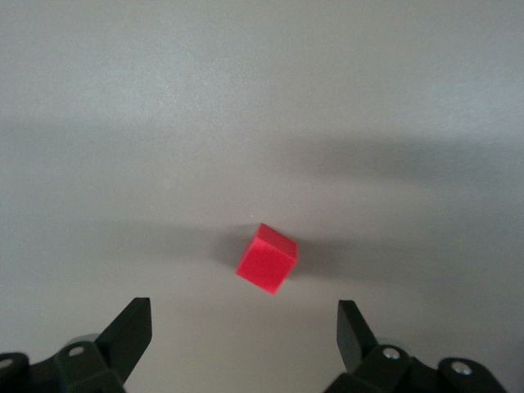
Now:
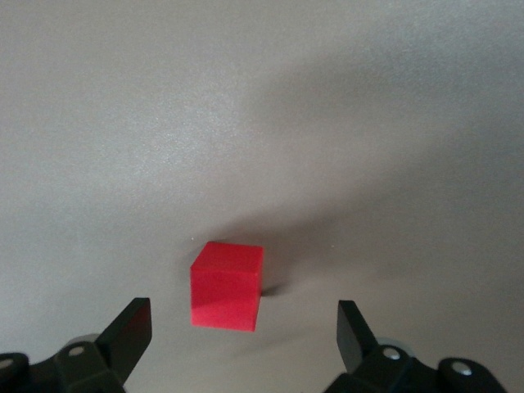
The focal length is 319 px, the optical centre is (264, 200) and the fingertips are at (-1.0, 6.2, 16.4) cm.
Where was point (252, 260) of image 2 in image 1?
[290, 250]
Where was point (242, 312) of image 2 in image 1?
[275, 280]
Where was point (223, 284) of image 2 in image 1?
[270, 256]
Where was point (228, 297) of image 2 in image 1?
[270, 266]
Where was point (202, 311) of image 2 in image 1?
[246, 268]
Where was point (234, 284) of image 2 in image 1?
[277, 260]
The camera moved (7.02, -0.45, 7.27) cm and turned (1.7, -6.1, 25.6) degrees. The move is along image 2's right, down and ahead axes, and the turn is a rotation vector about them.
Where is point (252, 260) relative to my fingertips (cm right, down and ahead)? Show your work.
In image 1: (290, 250)
Lens distortion: small
Corrected for the turn = (290, 250) rotated by (-1.7, 6.1, -25.6) degrees = (345, 236)
Disparity in x = 345 − 252 = 93 px
Pixels from centre = 345 − 264 = 81 px
Depth = (focal length × move right − pixels from centre × move ahead) / disparity = (319 × 7.02 − 81 × 7.27) / 93 = (2239.38 − 588.87) / 93 = 1650.51 / 93 = 17.7 cm
Right of the camera = (x − centre x) × depth / focal length = (252 − 264) × 17.7 / 319 = -0.7 cm
Down from the camera = (y − centre y) × depth / focal length = (260 − 200) × 17.7 / 319 = 3.3 cm
Offset = (right, down, depth) − fingertips = (-0.7, 3.3, 17.7) − (-1.0, 6.2, 16.4) = (0.3, -2.9, 1.3) cm
Would the fingertips close on that exact spot? no
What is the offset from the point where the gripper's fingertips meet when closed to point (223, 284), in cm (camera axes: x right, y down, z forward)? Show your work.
In image 1: (270, 256)
Lens distortion: small
Corrected for the turn = (270, 256) rotated by (-1.7, 6.1, -25.6) degrees = (329, 250)
Disparity in x = 329 − 223 = 106 px
Pixels from centre = 329 − 264 = 65 px
Depth = (focal length × move right − pixels from centre × move ahead) / disparity = (319 × 7.02 − 65 × 7.27) / 106 = (2239.38 − 472.55) / 106 = 1766.83 / 106 = 16.7 cm
Right of the camera = (x − centre x) × depth / focal length = (223 − 264) × 16.7 / 319 = -2.1 cm
Down from the camera = (y − centre y) × depth / focal length = (284 − 200) × 16.7 / 319 = 4.4 cm
Offset = (right, down, depth) − fingertips = (-2.1, 4.4, 16.7) − (-1.0, 6.2, 16.4) = (-1.1, -1.8, 0.3) cm
Would the fingertips close on that exact spot? maybe
